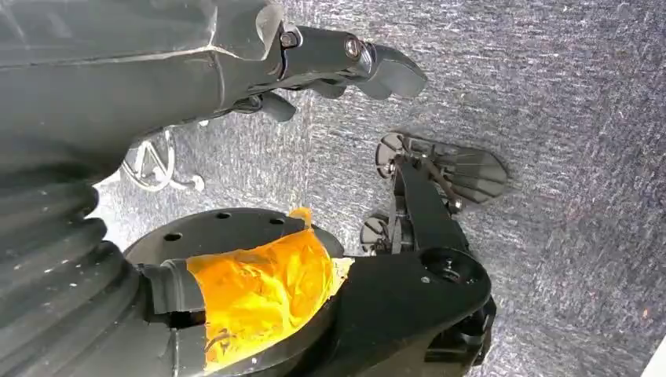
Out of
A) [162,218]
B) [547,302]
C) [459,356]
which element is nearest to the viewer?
[459,356]

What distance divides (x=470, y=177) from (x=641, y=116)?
23.1cm

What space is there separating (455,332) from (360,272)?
0.07 meters

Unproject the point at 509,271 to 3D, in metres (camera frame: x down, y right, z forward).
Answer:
(0.145, 0.304, 0.596)

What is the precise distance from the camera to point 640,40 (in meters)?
0.42

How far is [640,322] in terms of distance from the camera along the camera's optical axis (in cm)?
52.1

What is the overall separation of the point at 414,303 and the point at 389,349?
0.132 feet

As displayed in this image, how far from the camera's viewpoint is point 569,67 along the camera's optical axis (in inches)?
18.14

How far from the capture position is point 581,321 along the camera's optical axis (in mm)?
562

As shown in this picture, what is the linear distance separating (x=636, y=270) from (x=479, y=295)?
454mm

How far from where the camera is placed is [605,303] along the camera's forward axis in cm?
53.5

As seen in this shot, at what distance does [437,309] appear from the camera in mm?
204

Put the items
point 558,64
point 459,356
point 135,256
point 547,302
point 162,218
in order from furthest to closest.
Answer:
point 162,218 > point 547,302 > point 558,64 > point 459,356 > point 135,256

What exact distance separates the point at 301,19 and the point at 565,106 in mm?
479

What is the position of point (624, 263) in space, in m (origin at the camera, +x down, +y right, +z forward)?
(0.111, 0.433, 0.503)

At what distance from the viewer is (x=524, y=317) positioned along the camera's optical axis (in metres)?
0.61

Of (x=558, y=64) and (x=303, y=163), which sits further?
(x=303, y=163)

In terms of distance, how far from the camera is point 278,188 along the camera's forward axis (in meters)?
0.82

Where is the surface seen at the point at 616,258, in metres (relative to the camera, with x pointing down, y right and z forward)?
(0.104, 0.424, 0.507)

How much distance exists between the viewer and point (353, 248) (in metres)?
0.77

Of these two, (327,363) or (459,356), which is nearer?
(327,363)

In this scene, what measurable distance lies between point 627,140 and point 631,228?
133 millimetres

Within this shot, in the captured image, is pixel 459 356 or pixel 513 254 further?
pixel 513 254
